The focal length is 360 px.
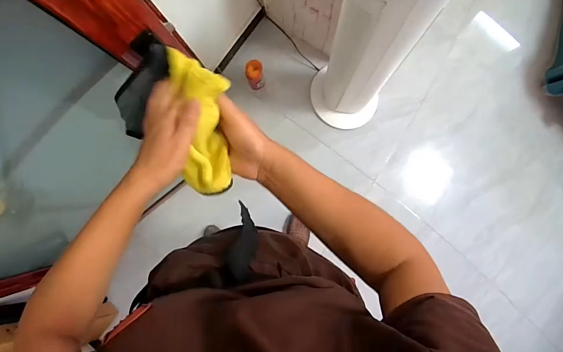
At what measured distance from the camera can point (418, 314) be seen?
0.869ft

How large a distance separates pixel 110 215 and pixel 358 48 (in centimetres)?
67.9

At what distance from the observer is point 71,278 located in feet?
1.033

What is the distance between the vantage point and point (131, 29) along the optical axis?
15.67 inches

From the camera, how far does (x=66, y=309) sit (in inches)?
12.00

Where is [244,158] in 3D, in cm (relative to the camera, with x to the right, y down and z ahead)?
(-4.6, -2.2, 43.8)

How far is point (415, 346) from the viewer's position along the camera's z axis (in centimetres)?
22.5

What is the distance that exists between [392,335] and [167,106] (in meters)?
0.338

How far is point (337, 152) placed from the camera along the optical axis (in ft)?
4.776

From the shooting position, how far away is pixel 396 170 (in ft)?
4.628

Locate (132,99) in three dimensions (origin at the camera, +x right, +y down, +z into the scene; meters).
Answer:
(-0.211, -0.110, 0.467)

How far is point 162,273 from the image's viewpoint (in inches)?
16.78

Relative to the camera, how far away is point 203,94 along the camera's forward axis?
39.0 cm

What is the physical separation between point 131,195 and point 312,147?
117.1cm

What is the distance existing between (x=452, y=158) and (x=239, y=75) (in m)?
0.987

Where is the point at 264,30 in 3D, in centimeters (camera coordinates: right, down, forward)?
(-5.2, -60.5, 139.2)
